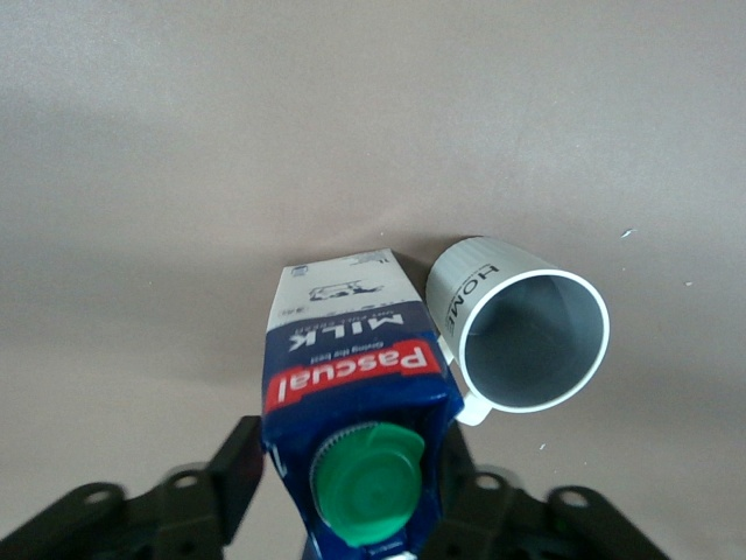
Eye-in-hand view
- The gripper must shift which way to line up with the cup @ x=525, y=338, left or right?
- Right
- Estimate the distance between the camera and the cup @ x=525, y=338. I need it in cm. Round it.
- 29 cm
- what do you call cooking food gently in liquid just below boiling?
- simmering
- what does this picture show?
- it shows a gripper's black fingers around a milk carton, with a white mug beside it on a plain beige-grey surface.
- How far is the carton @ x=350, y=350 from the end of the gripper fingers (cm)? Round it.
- 4 cm
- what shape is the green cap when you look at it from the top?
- round, like a circle
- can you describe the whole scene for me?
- a blue and white pascual milk carton with a green cap sits between the two black fingers of a gripper. right next to it is a white mug with the word home on its side, and its open end faces the camera. both are on a plain greyish-beige surface with a few tiny specks on it.
